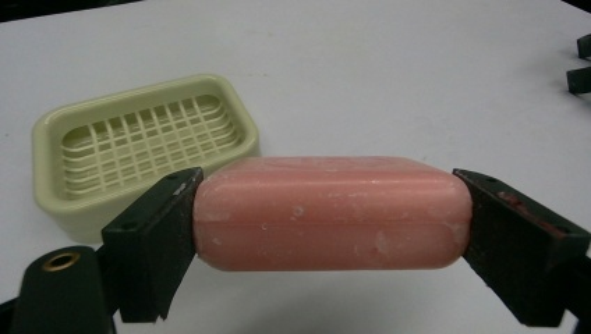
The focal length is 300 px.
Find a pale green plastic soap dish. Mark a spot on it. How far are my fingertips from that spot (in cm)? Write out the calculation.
Where the fingertips would meet: at (321, 187), depth: about 11.4 cm
Pale green plastic soap dish: at (117, 139), depth: about 19.7 cm
Forward = object depth - fingertip depth = 19.7 - 11.4 = 8.3 cm
Right of the fingertips: about -12.6 cm
Down from the fingertips: about -2.5 cm
Straight-line distance = sqrt(forward^2 + right^2 + down^2) = sqrt(8.3^2 + (-12.6)^2 + (-2.5)^2) = 15.3 cm
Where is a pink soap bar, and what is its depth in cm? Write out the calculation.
Position in the image: (335, 212)
Edge pixels: (194, 213), (470, 213)
Apparent size = 470 - 194 = 276 px
Actual size: about 7.1 cm
Depth = focal length * actual size / apparent size = 300 * 7.1 / 276 = 7.7 cm
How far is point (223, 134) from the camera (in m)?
0.206
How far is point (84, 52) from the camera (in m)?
0.276
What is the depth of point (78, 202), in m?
0.151
